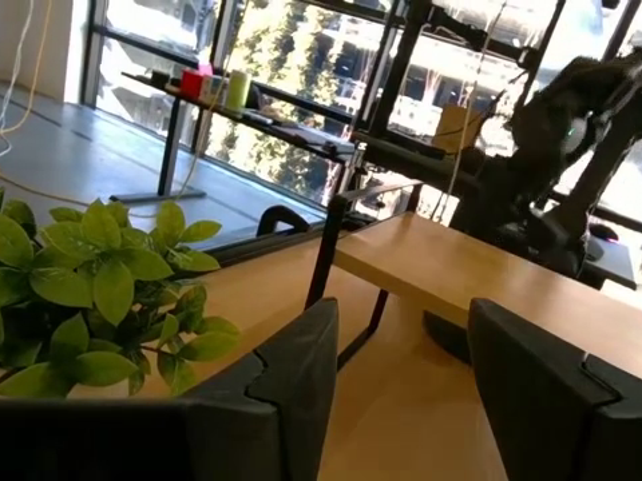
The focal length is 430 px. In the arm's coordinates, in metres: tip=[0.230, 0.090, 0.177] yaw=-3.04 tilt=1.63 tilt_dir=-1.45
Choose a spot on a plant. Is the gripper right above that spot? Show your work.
Plant: at (58, 294)
Where the gripper would land: below the picture
Offset right in the picture: about -0.120 m
Offset up in the picture: about 0.063 m
Picture right, in the arm's axes = (cos(yaw), sin(yaw)) = (cos(-3.04), sin(-3.04)) = (-0.995, -0.101)
Picture up, in the arm's axes = (-sin(yaw), cos(yaw)) = (0.101, -0.995)
Move = offset right * picture right + offset up * picture up = -0.120 * (-0.995, -0.101) + 0.063 * (0.101, -0.995) = (0.126, -0.051) m
Target = tip + move = (0.230, 0.090) + (0.126, -0.051) = (0.356, 0.039) m
Length of the move = sqrt(0.126^2 + (-0.051)^2) = 0.136 m
Lined up (within 0.02 m)? 0.136 >= 0.02, so no
